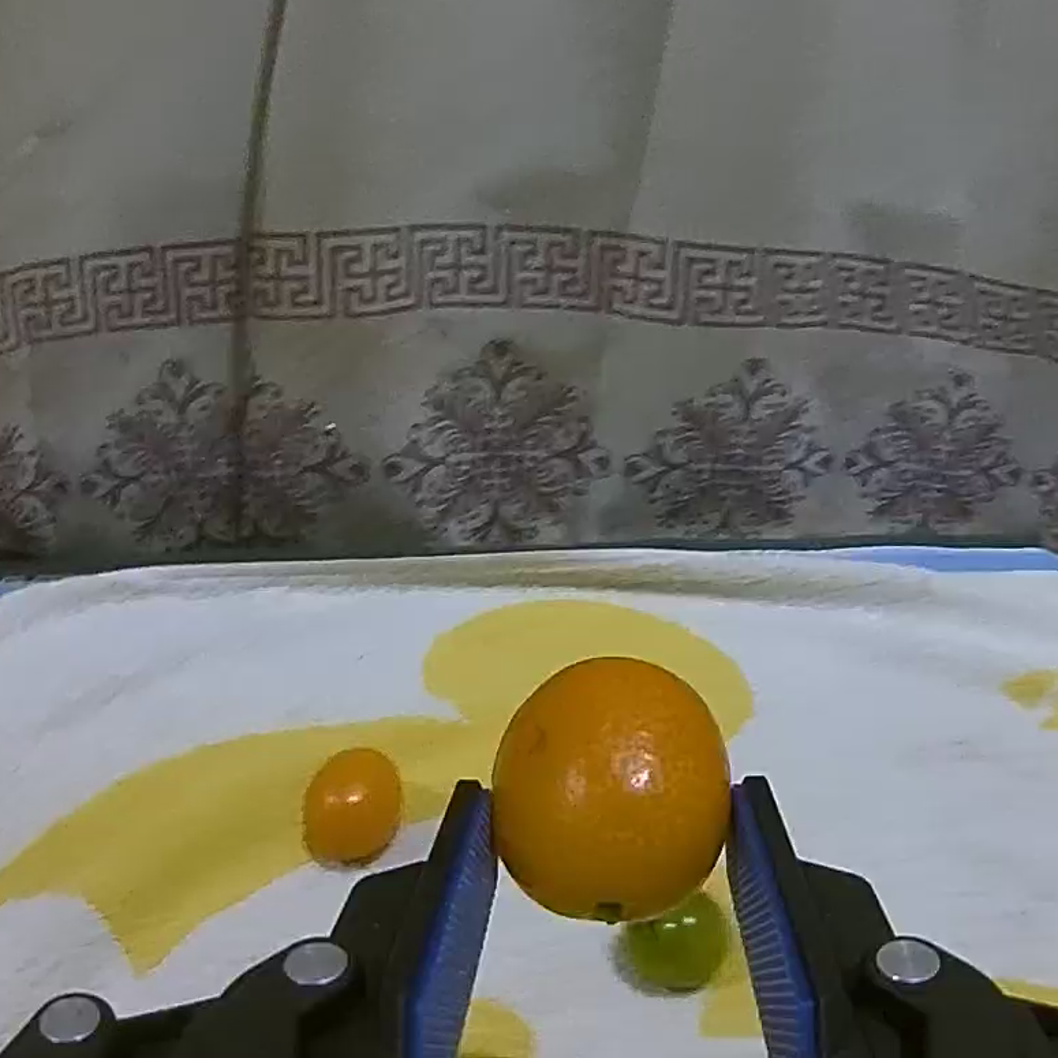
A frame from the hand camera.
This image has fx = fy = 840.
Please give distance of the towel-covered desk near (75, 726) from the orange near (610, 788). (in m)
The distance of the towel-covered desk from the orange is about 0.317m.
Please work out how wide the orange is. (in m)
The true width of the orange is 0.033m.
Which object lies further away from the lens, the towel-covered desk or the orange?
Given the towel-covered desk and the orange, the farther one from the lens is the towel-covered desk.
